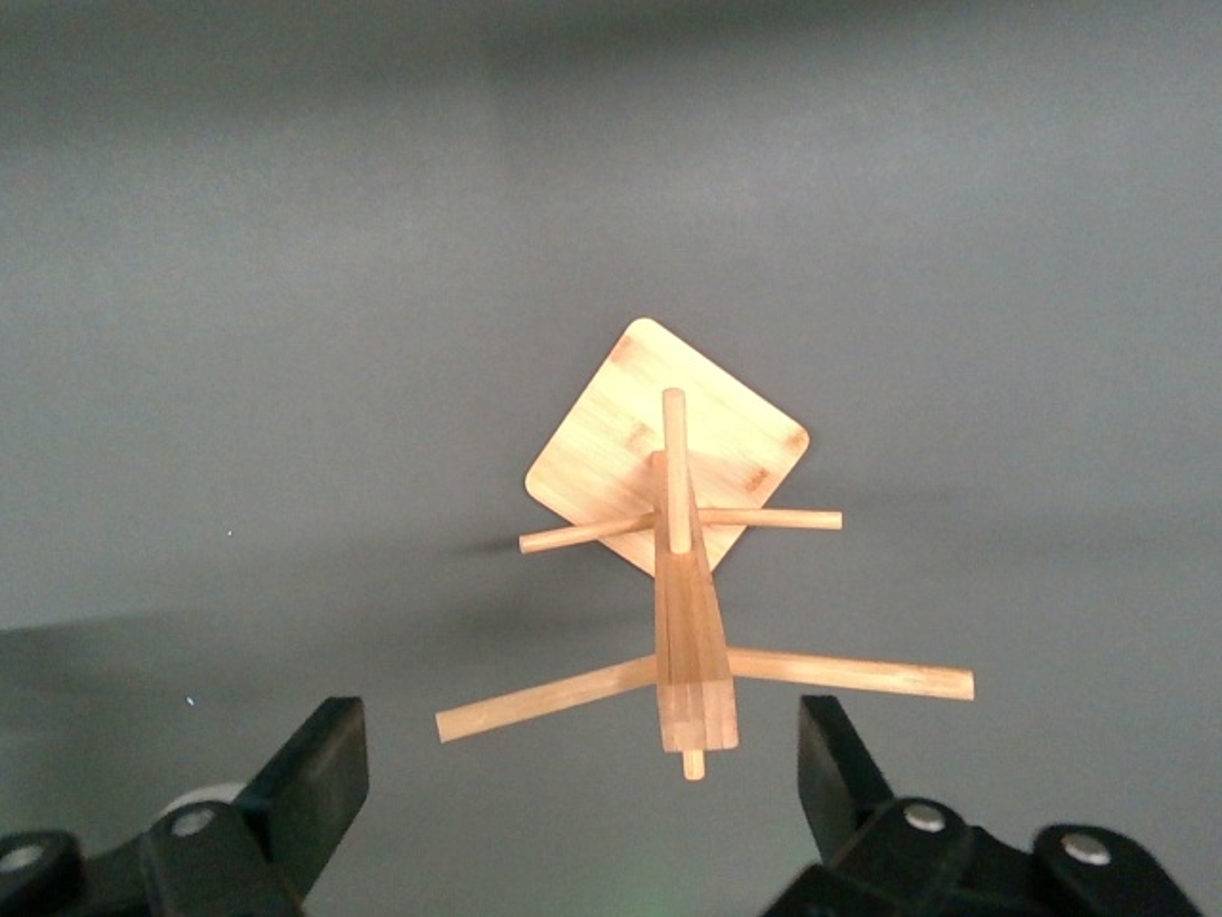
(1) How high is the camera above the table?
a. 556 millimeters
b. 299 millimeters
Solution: a
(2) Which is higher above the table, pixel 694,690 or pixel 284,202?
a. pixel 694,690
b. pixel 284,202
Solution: a
